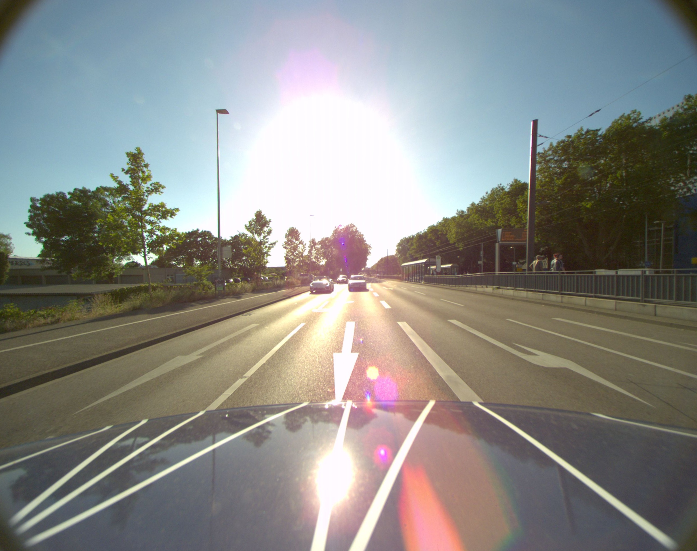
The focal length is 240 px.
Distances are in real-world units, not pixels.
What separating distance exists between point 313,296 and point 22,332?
12959mm

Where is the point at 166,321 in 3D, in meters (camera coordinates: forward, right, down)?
(8.37, -6.26, 1.48)

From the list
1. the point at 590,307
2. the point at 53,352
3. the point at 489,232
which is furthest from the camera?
the point at 489,232

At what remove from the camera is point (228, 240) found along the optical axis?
79897 mm

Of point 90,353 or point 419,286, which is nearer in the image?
point 90,353

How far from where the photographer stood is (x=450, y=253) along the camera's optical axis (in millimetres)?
77607

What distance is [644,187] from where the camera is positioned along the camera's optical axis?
23680 mm

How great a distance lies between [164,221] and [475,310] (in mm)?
14697

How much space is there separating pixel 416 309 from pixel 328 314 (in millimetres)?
3996

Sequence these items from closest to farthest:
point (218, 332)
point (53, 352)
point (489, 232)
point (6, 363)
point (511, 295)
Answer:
point (6, 363) < point (53, 352) < point (218, 332) < point (511, 295) < point (489, 232)

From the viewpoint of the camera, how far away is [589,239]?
1626 inches

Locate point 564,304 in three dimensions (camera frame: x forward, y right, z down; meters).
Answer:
(9.55, 8.37, 1.04)

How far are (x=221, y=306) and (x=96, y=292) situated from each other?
15.3 metres

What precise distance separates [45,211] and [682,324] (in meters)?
49.0

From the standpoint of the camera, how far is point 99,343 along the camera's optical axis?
19.1 ft

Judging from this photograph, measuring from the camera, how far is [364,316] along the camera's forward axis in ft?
30.8

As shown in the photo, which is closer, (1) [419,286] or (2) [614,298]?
(2) [614,298]

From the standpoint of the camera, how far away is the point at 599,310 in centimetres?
812

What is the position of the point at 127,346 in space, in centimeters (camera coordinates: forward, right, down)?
(559, -509, 157)

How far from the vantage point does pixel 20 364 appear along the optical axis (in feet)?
14.5

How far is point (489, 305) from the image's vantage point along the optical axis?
37.8 feet

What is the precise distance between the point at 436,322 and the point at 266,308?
27.8 feet

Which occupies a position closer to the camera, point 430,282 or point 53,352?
point 53,352
